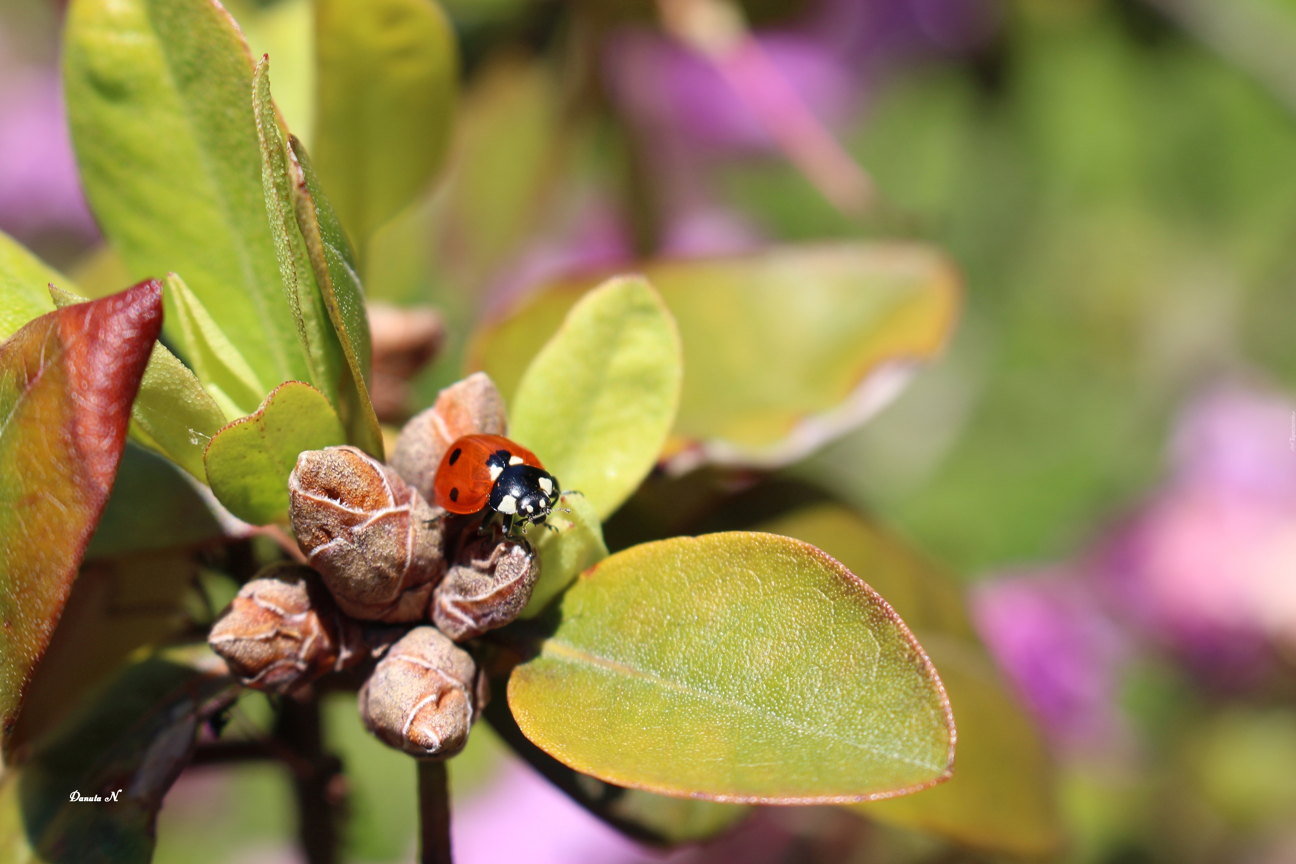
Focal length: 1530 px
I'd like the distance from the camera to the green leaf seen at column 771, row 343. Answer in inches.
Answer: 4.2 inches.
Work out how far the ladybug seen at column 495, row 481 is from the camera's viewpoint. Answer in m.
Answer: 0.073 metres.
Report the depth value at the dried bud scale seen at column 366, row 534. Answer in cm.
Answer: 7.2 centimetres.
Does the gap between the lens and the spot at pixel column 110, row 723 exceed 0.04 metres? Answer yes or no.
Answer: Yes.
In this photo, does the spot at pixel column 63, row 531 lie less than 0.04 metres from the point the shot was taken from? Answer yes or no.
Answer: No.
